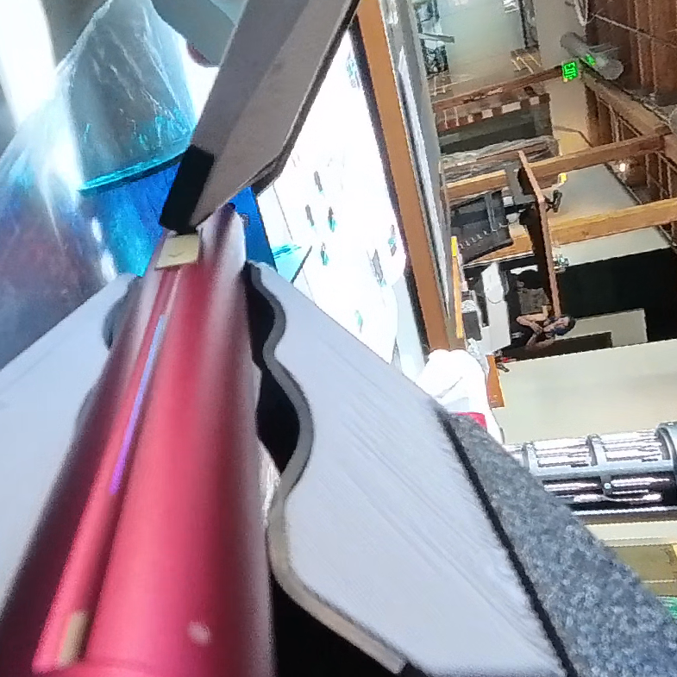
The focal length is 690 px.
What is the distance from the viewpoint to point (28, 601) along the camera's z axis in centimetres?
5.4

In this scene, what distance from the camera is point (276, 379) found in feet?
0.33

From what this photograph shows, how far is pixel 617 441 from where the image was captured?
0.46 metres

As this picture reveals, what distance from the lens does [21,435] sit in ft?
0.28

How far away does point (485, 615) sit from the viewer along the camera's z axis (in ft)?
0.24
